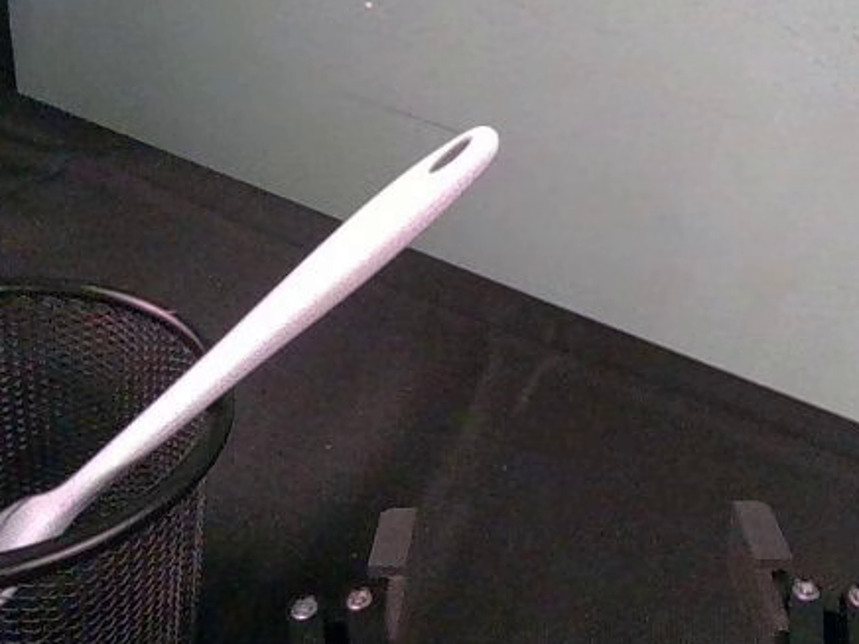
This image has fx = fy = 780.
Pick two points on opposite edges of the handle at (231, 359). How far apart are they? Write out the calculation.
Real size ≈ 13.4 cm
Opposite edges: (71, 500), (493, 130)
Size in pixels = sqrt((493 - 71)^2 + (500 - 130)^2) = 561 px
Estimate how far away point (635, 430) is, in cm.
35.5
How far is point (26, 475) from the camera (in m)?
0.23
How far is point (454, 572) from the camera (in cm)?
28.0
